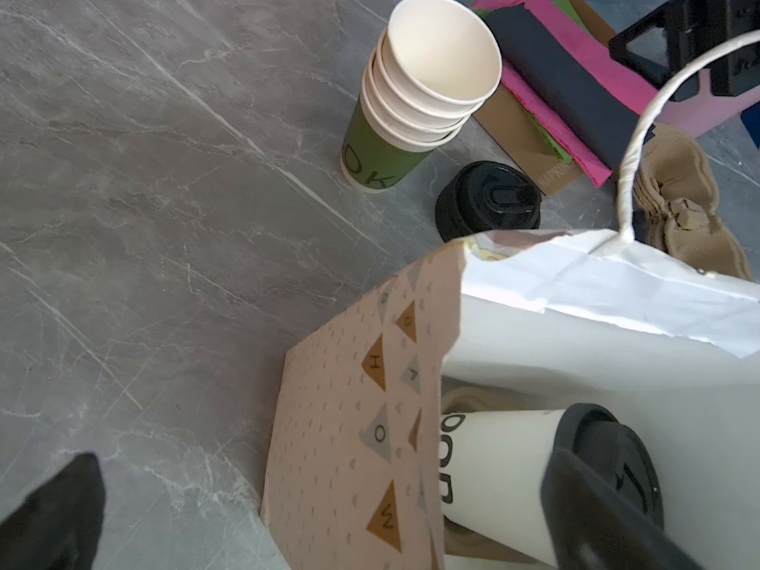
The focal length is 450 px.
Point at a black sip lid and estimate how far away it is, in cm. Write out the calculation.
Position in the image: (491, 196)
Endpoints: (436, 205), (538, 190)
Size in pixels = sqrt((538 - 436)^2 + (205 - 190)^2) = 103 px
True size: about 9.5 cm
Distance from the camera = focal length * true size / size in pixels = 450 * 9.5 / 103 = 41.5 cm
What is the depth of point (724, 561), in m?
0.224
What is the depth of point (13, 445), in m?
0.302
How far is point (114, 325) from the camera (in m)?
0.344
